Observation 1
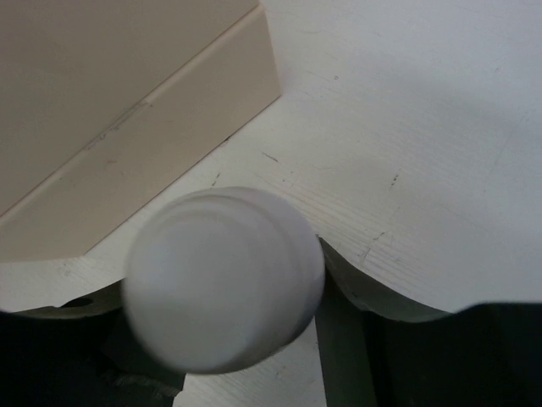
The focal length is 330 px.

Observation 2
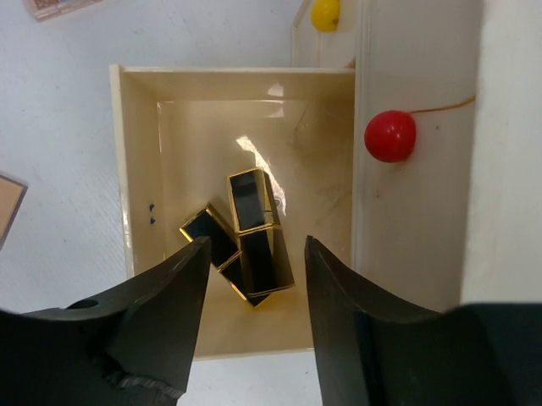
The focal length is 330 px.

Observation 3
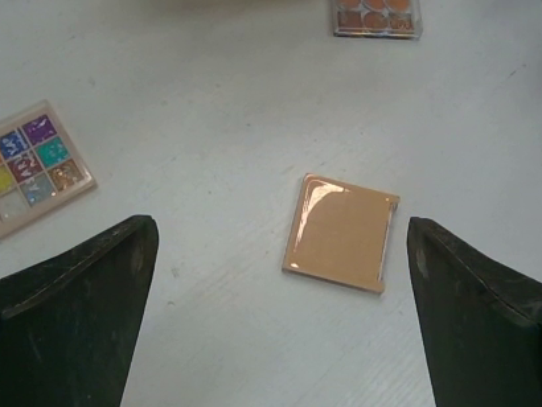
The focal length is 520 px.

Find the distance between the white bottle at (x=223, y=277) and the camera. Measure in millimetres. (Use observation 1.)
80
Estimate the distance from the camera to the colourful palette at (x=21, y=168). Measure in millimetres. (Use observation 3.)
348
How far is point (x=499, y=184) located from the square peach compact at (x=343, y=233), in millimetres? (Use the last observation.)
126
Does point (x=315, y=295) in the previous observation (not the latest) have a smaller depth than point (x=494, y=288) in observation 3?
No
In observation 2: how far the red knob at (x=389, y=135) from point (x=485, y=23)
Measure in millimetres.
43
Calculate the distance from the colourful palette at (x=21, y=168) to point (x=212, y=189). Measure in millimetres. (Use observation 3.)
125
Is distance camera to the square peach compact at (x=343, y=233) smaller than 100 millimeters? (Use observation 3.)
No
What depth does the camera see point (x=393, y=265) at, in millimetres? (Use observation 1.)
191
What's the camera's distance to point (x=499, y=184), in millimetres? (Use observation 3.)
370
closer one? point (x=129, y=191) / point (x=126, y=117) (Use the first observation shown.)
point (x=126, y=117)
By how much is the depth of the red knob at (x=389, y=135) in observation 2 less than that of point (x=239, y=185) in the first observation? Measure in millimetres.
91
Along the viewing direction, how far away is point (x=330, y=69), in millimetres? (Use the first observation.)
212
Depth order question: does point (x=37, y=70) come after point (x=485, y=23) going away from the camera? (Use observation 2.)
Yes
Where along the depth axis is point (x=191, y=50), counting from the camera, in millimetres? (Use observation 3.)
387
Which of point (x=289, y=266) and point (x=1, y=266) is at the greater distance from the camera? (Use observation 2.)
point (x=1, y=266)
